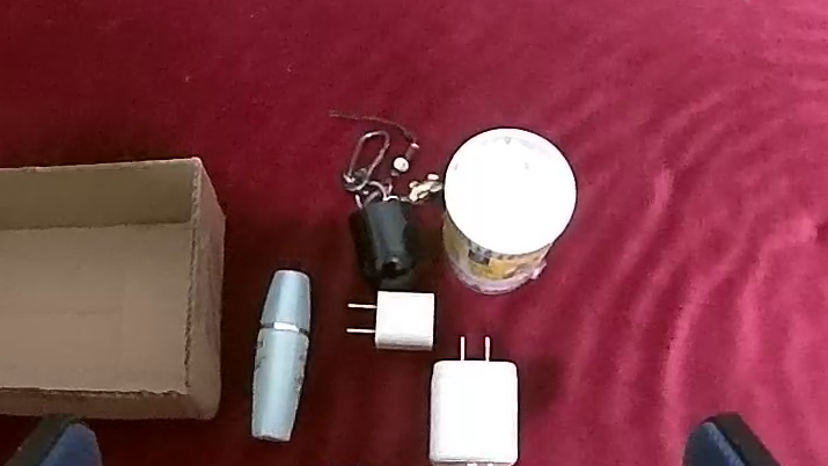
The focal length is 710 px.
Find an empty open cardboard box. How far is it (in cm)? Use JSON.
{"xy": [28, 303], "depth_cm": 37.6}
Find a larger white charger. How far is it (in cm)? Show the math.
Pixel: (474, 409)
Edge pixels: (431, 403), (517, 403)
Size in the image = 517 - 431 = 86 px
Real size ≈ 4.3 cm
Depth = focal length · real size / size in the image = 710 · 4.3 / 86 = 35.5 cm
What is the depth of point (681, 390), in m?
0.369
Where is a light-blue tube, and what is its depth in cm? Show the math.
Pixel: (281, 355)
Edge pixels: (269, 441), (292, 270)
Size in the image = √((292 - 269)² + (441 - 270)²) = 173 px
Real size ≈ 9.0 cm
Depth = focal length · real size / size in the image = 710 · 9.0 / 173 = 36.9 cm
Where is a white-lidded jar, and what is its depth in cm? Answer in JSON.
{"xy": [508, 210], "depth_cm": 32.7}
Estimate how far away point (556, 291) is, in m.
0.391
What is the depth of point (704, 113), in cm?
43.9
